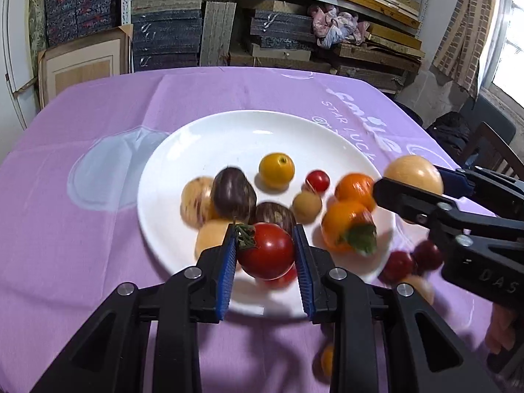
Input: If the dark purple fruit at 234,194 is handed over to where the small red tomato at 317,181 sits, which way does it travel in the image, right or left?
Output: Right
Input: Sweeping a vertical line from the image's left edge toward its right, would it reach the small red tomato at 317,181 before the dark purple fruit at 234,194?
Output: No
